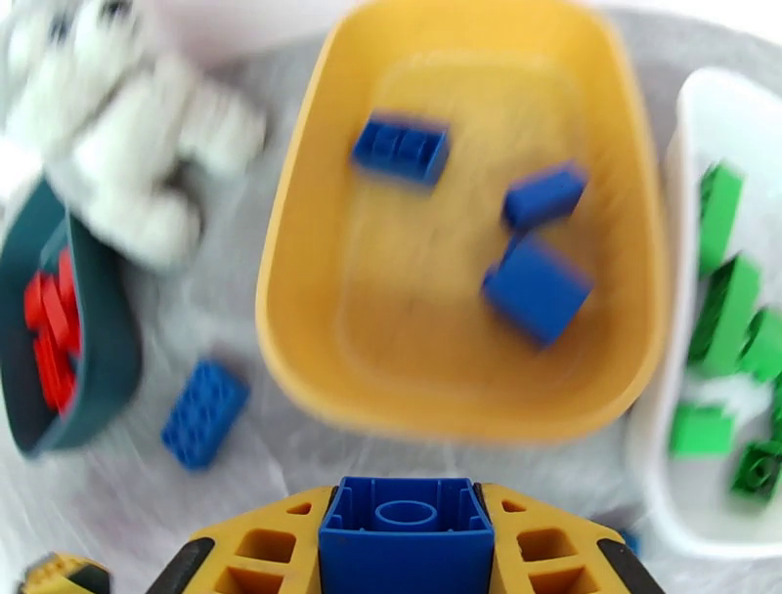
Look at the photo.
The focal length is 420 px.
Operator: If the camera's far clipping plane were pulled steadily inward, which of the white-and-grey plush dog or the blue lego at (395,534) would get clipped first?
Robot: The white-and-grey plush dog.
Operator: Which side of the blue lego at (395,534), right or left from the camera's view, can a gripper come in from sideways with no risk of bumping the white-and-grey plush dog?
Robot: Right.
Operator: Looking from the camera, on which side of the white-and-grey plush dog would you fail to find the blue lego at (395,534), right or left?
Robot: Left.
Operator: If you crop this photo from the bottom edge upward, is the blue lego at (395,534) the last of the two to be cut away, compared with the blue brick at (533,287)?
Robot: No.
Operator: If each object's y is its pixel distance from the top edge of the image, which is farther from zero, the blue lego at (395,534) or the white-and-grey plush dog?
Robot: The blue lego.
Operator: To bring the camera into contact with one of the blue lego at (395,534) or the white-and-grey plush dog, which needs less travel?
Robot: The blue lego.
